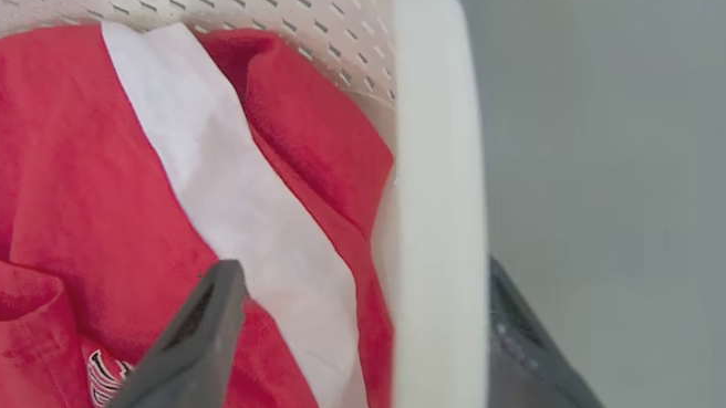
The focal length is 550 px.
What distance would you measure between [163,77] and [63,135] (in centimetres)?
4.3

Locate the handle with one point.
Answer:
(437, 170)

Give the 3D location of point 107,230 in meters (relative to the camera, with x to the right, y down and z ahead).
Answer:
(-0.091, 0.010, 0.190)

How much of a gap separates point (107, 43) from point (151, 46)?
1.6cm

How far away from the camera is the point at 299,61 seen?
194mm

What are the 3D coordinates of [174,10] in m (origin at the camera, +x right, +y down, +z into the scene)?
(-0.067, -0.069, 0.189)

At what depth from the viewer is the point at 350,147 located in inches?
7.77

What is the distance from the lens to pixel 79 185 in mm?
191

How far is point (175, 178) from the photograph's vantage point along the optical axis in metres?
0.185

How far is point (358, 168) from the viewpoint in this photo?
196mm

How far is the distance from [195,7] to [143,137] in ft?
0.163

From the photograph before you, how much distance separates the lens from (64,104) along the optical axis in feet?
0.627

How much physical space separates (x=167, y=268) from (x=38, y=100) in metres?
0.080

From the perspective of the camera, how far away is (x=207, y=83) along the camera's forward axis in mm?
187

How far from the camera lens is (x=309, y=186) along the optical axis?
0.656ft
